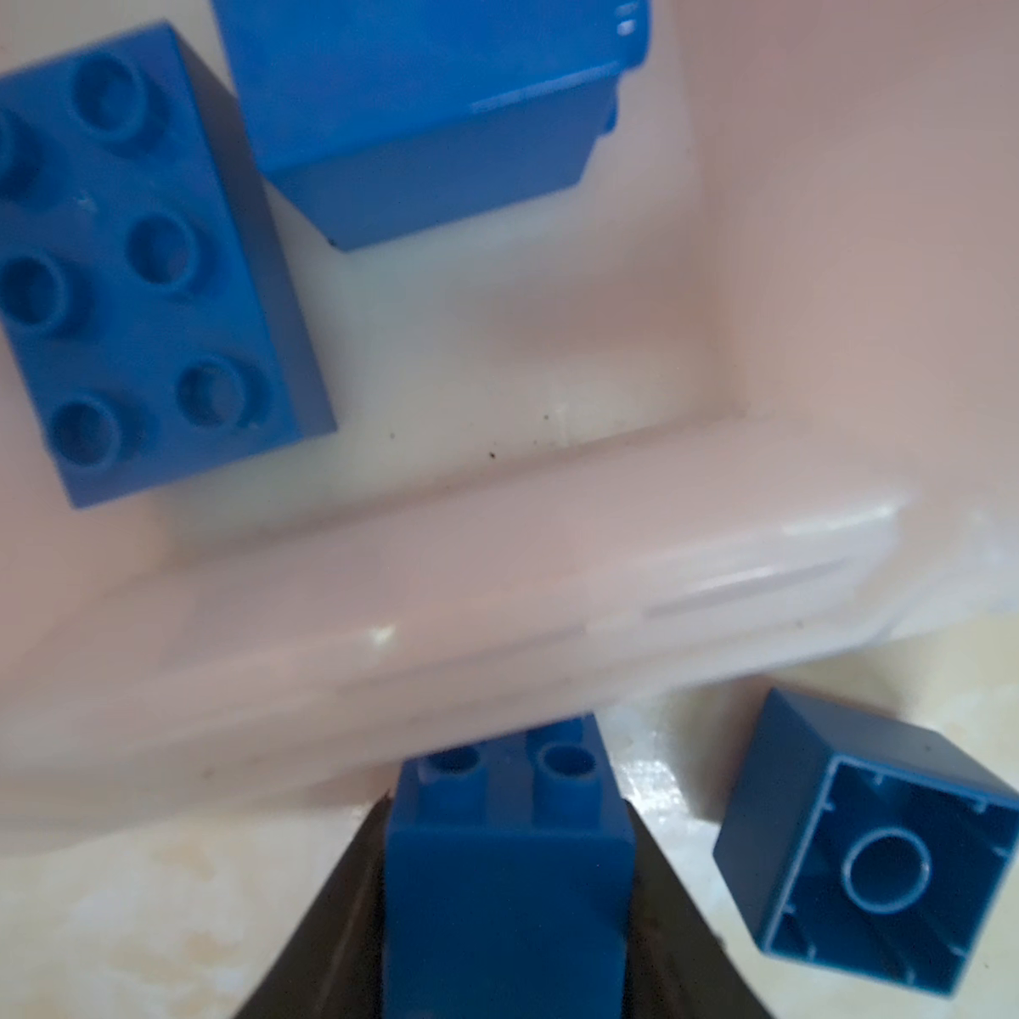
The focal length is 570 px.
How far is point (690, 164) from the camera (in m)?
0.09
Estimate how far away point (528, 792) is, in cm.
7.5
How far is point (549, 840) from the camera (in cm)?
6.8
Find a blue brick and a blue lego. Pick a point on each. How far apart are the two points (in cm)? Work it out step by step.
Blue brick: pixel (511, 830), depth ≈ 6.8 cm
Blue lego: pixel (92, 154), depth ≈ 6.6 cm
Offset across the image ≈ 8.9 cm
Depth offset = 6.8 - 6.6 = 0.2 cm
Straight-line distance = √(offset across the image² + depth offset²) = √(8.9² + 0.2²) = 8.9 cm
